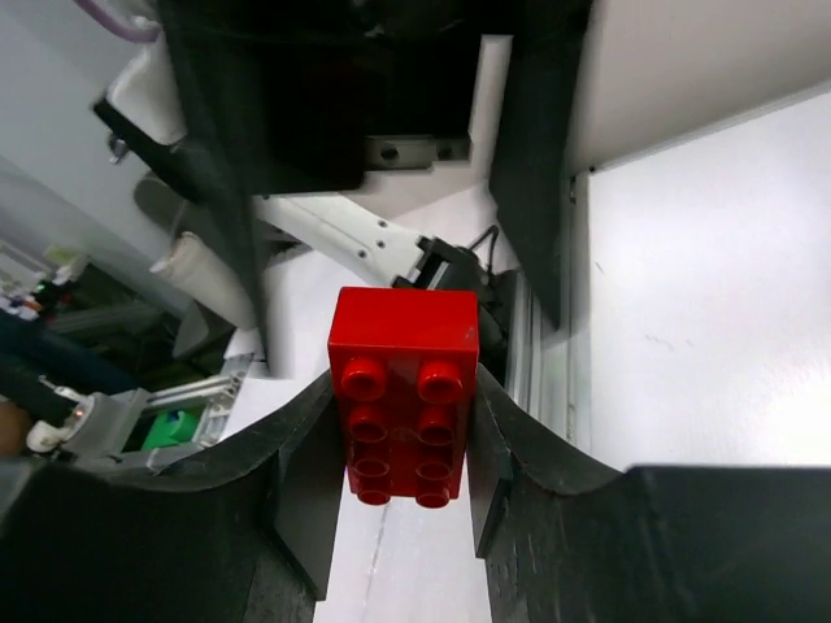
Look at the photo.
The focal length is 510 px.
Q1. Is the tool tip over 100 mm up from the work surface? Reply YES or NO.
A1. YES.

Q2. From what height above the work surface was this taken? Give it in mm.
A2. The lens's height over the work surface is 422 mm.

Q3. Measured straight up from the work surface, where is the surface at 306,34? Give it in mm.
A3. The surface at 306,34 is 395 mm above the work surface.

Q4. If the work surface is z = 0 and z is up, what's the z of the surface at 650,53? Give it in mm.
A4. Relative to the work surface, the height of the surface at 650,53 is 83 mm.

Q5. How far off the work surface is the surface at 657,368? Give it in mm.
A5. The surface at 657,368 is 0 mm above the work surface.

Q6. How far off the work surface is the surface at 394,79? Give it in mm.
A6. Measured up from the work surface, the surface at 394,79 is at 369 mm.

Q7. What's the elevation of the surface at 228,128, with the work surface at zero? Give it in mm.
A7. Relative to the work surface, the height of the surface at 228,128 is 398 mm.

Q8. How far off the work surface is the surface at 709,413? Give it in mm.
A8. Measured up from the work surface, the surface at 709,413 is at 0 mm.

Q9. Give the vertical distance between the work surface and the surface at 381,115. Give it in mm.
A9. Relative to the work surface, the height of the surface at 381,115 is 363 mm.

